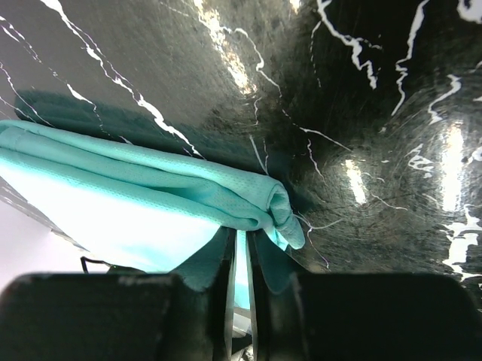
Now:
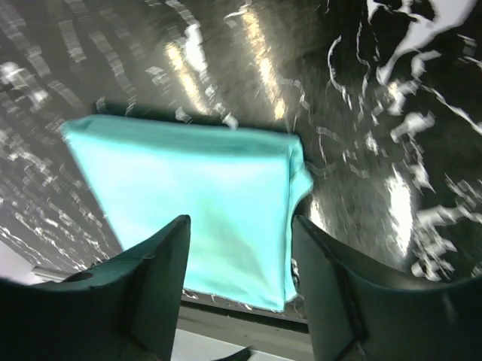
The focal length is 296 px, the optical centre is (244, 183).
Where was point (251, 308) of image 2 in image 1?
hidden
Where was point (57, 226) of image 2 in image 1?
hidden
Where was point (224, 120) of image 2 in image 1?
[139, 107]
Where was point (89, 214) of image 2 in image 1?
hidden
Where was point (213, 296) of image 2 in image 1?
hidden
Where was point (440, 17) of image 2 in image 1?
out of view
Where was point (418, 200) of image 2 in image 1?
out of view
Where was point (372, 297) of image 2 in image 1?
on the gripper
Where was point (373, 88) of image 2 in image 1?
[445, 40]
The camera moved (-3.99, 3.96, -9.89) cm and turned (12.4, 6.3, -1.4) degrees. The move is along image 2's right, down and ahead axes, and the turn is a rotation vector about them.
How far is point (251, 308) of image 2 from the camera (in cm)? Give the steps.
Same point in image 1: hidden, so can't triangulate
Depth ~ 43.1 cm
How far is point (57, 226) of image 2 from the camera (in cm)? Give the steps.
Same point in image 1: hidden, so can't triangulate
Depth ~ 48.8 cm
